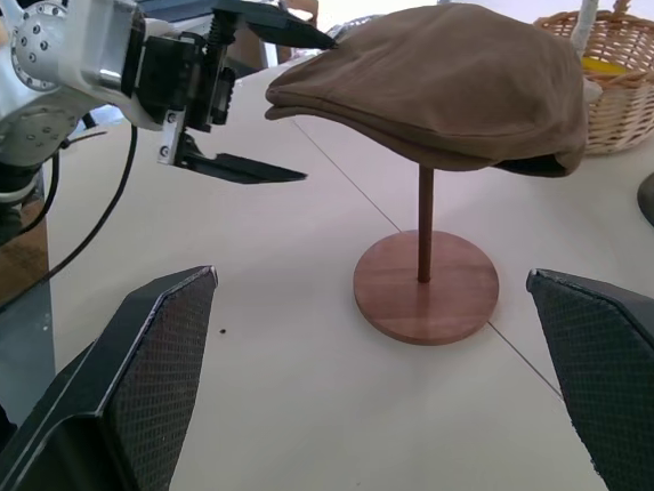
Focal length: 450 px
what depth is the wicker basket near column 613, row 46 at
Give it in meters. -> 0.636 meters
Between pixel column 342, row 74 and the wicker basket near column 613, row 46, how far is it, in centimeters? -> 55.0 centimeters
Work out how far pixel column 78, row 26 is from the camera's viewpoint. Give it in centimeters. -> 25.3 centimeters
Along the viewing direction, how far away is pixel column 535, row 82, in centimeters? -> 26.3 centimeters
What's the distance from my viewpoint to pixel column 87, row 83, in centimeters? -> 26.5 centimeters
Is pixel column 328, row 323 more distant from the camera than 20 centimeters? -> yes
